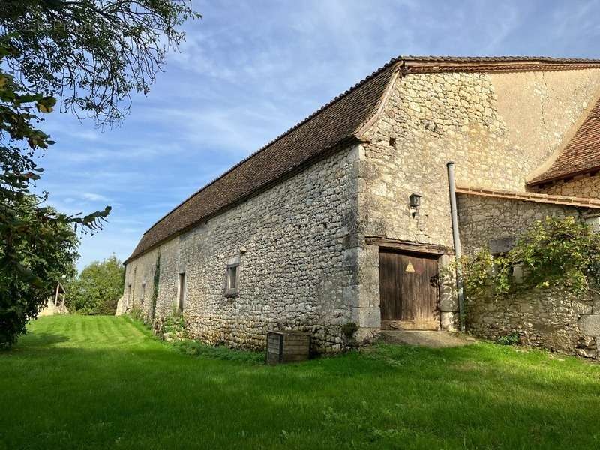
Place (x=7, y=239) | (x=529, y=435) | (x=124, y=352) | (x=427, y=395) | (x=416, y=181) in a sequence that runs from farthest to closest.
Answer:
1. (x=124, y=352)
2. (x=416, y=181)
3. (x=427, y=395)
4. (x=529, y=435)
5. (x=7, y=239)

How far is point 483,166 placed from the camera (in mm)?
10578

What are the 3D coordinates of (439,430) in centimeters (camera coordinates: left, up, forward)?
(-135, -199, 411)

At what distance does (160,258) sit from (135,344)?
7272 millimetres

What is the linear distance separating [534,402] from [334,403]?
2.27 meters

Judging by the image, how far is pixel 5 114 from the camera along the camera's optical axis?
2840mm

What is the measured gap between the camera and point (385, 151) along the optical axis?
29.7 ft

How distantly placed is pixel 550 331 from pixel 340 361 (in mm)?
4108

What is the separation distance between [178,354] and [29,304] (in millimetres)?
4209

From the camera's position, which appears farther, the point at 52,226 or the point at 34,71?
the point at 34,71

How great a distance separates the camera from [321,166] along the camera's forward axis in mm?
9664

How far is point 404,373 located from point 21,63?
742 cm

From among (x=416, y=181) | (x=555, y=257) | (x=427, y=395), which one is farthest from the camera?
(x=416, y=181)

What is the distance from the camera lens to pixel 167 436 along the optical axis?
418 cm

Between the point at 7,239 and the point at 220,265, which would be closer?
the point at 7,239

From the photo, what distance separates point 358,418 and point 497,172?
330 inches

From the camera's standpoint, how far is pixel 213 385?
6492 mm

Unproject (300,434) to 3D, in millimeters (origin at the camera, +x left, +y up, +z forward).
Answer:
(-4, -2028, 4094)

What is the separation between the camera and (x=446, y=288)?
9.60 meters

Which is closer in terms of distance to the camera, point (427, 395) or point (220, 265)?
point (427, 395)

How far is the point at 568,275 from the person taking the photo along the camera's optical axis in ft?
25.3

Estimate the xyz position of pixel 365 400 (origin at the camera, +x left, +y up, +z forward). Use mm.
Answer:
(-794, -2120, 5121)

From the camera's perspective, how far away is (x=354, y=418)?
4488 millimetres
